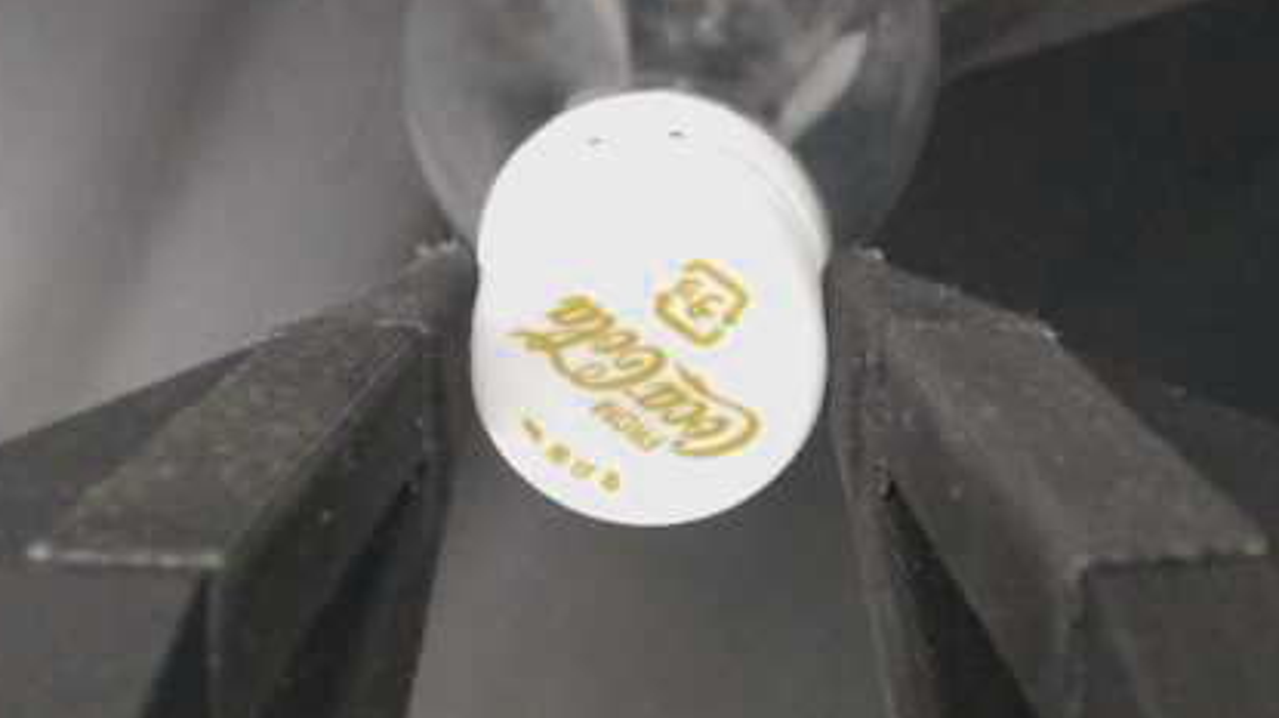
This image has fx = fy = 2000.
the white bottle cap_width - 2.6 cm
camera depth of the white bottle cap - 14.8 cm
